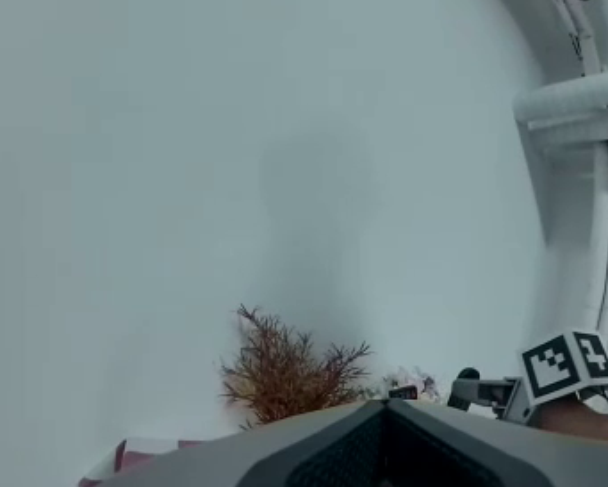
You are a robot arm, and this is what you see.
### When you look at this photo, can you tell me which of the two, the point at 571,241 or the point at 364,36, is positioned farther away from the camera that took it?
point at 571,241

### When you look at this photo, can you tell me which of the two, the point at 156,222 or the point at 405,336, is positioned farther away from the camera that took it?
point at 405,336

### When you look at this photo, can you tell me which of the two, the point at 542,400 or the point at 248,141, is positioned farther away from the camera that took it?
point at 248,141

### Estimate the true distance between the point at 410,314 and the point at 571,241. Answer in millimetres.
1064

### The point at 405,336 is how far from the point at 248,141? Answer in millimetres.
554

